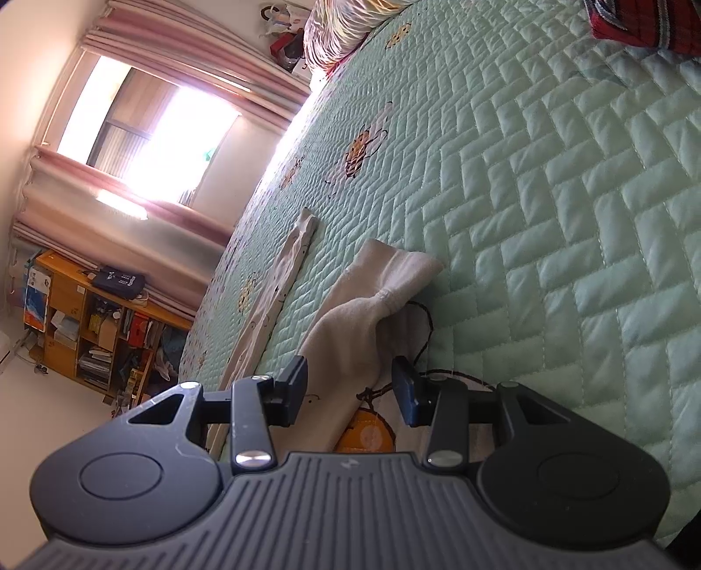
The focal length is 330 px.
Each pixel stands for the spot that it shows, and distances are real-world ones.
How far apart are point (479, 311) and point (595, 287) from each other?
5.1 centimetres

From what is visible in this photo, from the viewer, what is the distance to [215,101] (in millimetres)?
1957

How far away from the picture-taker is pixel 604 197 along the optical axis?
0.292ft

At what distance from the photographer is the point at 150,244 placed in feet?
6.909

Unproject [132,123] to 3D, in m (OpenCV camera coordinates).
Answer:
(-2.129, -1.574, 2.348)

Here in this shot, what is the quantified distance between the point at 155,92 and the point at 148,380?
255.7cm

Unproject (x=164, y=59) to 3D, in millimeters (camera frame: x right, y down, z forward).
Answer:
(-1353, -1633, 1637)

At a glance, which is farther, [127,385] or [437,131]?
[127,385]

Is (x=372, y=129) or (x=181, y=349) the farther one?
(x=181, y=349)

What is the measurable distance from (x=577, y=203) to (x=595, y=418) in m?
0.077

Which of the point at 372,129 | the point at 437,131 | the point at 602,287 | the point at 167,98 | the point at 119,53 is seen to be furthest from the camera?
the point at 167,98

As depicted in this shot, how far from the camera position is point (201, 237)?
7.306 feet

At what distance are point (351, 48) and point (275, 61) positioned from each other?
1.440 meters

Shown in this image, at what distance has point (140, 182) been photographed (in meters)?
2.516

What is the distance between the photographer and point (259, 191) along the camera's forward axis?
4.293ft

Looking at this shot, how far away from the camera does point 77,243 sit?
1.892 m

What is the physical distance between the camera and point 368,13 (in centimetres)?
58.9

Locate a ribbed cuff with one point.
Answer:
(394, 276)
